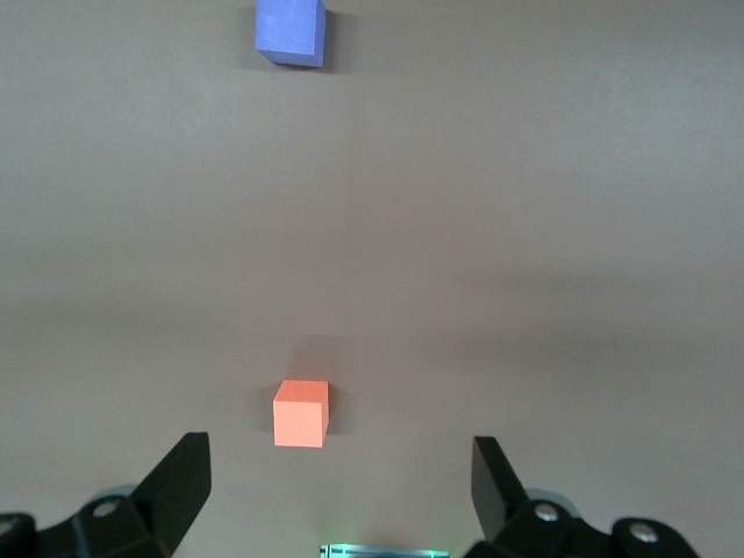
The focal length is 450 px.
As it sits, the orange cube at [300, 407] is 59 millimeters tall.
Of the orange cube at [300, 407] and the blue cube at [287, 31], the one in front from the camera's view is the blue cube.
